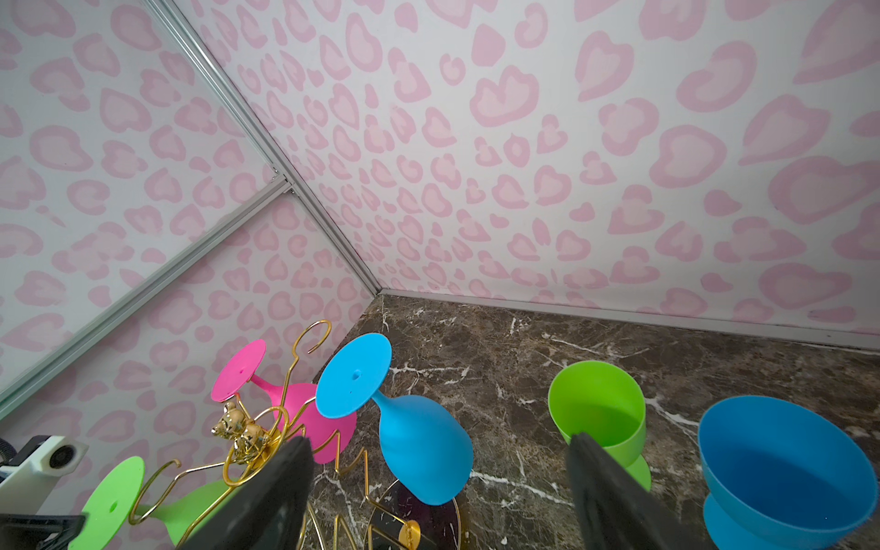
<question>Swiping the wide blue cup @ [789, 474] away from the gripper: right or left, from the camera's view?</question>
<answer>right</answer>
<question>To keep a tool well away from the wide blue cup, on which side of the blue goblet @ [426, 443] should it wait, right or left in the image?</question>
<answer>left</answer>
